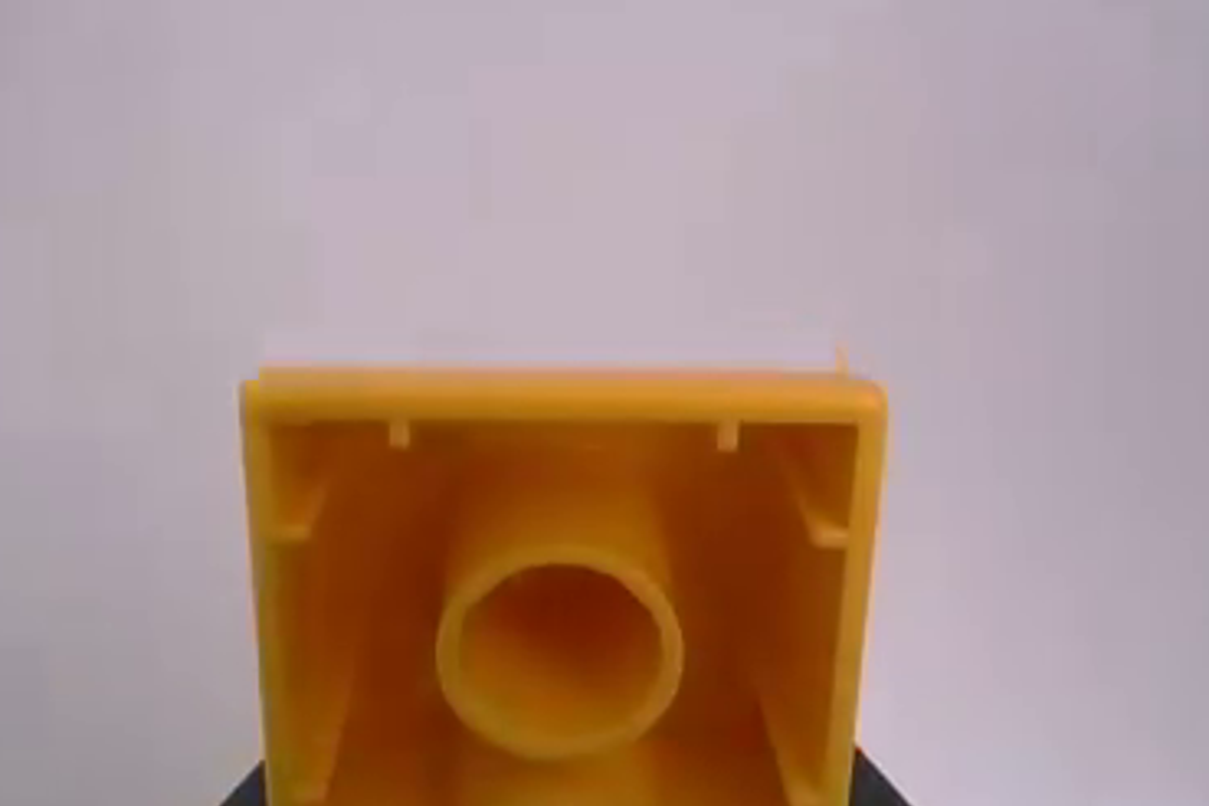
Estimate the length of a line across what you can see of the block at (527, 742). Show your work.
Actual span ≈ 3.1 cm
Endpoints: (267, 742), (853, 742)
Span in pixels = 853 - 267 = 586 px
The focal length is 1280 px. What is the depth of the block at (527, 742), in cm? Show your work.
Distance from the camera = focal length · actual span / span in pixels = 1280 · 3.1 / 586 = 6.8 cm
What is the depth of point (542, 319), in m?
0.295
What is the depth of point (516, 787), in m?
0.069
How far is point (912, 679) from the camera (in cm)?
27.0
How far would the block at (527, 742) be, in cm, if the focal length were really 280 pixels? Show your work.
Distance from the camera = focal length · actual span / span in pixels = 280 · 3.1 / 586 = 1.5 cm
